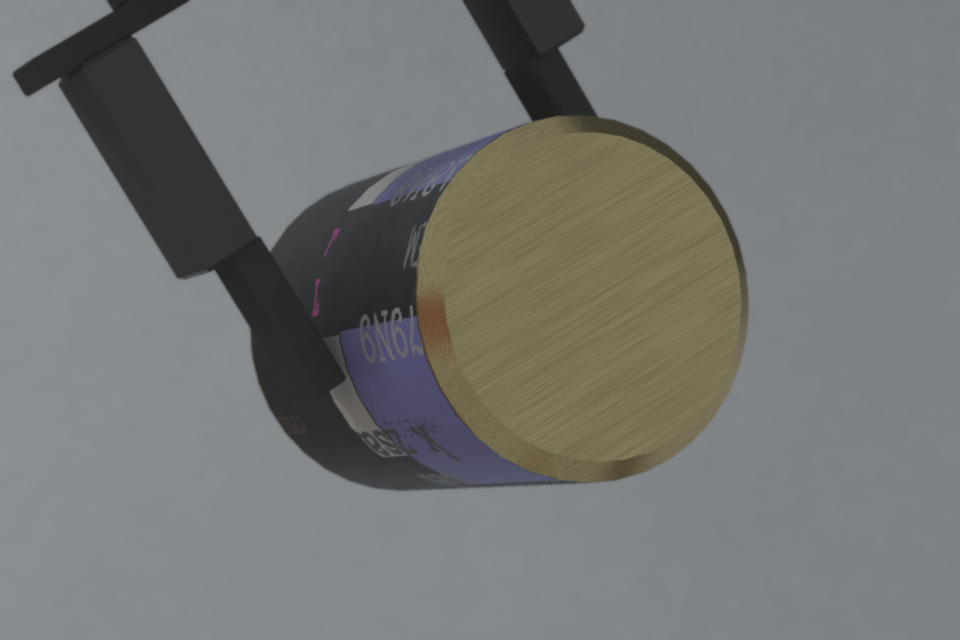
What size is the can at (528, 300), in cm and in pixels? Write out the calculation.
True size ≈ 9.7 cm
Endpoints: (306, 310), (747, 292)
Apparent size = sqrt((747 - 306)^2 + (310 - 292)^2) = 441 px
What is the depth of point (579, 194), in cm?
51.8
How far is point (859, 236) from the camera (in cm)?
94.4
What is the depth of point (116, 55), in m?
0.53
